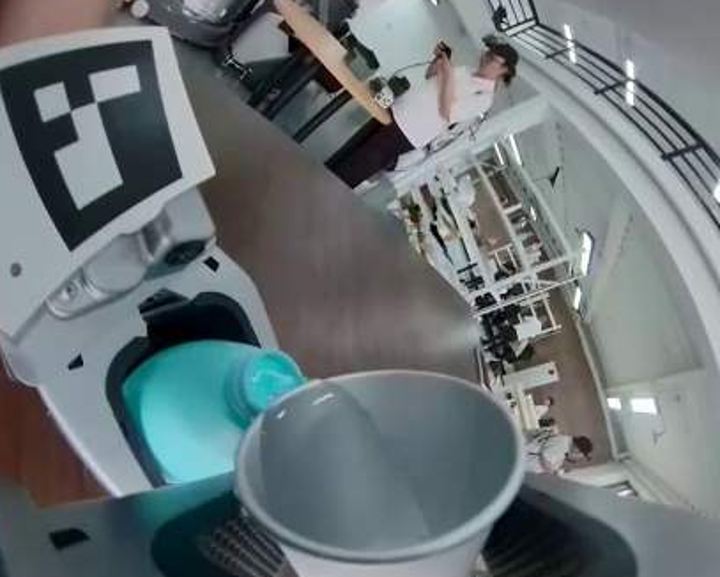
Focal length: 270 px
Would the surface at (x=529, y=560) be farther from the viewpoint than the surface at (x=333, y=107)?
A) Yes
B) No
B)

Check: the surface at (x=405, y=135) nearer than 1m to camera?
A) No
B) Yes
A)

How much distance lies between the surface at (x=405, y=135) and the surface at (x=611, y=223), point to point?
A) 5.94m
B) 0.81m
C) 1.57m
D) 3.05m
D)

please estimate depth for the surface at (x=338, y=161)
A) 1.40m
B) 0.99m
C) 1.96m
C)

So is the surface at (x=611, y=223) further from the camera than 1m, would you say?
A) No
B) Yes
B)

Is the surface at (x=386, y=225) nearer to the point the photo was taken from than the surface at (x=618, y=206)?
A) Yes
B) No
A)

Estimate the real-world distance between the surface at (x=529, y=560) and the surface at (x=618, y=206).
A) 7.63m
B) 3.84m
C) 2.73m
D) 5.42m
B)

